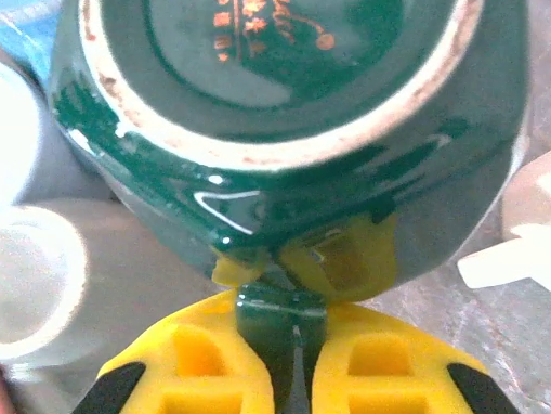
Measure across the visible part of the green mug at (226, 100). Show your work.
Real size ~ 6.7 cm
Endpoints: (50, 100), (525, 100)
Size in the image = 525 - 50 = 475 px
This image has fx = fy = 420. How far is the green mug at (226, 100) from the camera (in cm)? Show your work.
Depth = focal length * real size / size in the image = 420 * 6.7 / 475 = 5.9 cm
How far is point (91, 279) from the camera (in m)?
0.151
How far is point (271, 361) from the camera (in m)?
0.066
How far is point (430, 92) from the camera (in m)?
0.052
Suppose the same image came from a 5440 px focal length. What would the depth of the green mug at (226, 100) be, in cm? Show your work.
Depth = focal length * real size / size in the image = 5440 * 6.7 / 475 = 76.7 cm
